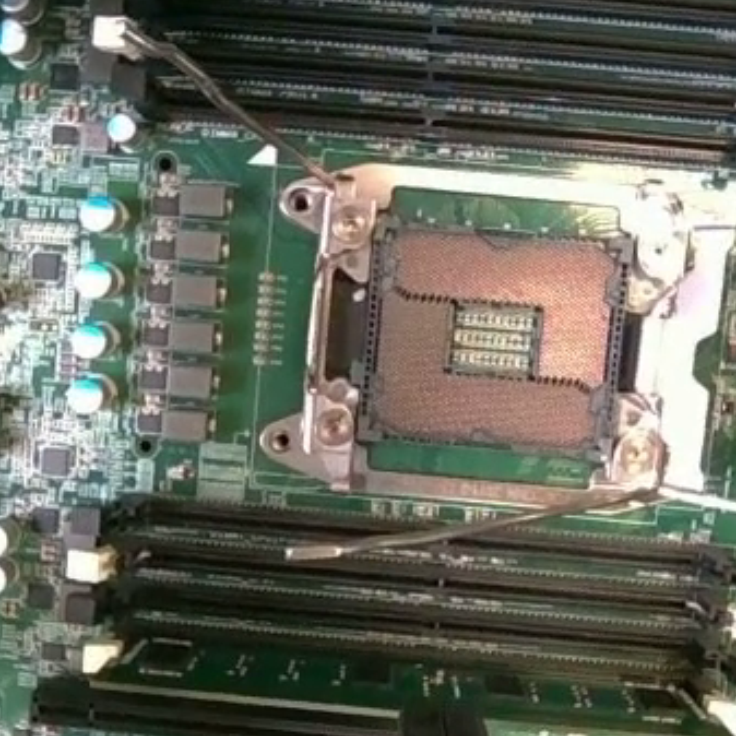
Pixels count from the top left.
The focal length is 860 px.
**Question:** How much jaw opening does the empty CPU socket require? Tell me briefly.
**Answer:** Maybe 58 millimetres.

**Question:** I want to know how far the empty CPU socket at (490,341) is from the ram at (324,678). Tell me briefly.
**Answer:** Estimated: 85 millimetres.

